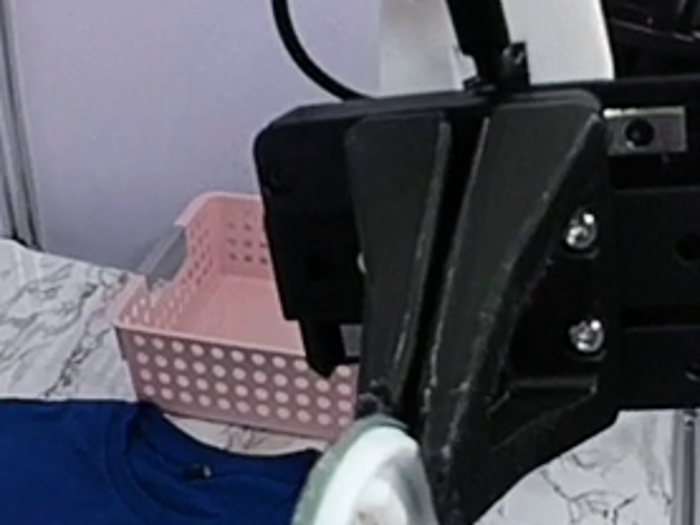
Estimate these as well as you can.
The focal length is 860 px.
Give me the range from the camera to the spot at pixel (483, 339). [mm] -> 115 millimeters.
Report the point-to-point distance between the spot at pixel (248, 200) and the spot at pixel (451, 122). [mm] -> 605 millimeters.
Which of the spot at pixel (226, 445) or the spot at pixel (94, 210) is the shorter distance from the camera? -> The spot at pixel (226, 445).
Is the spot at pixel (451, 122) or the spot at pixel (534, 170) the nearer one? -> The spot at pixel (534, 170).
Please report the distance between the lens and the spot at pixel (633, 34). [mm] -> 224 millimeters.
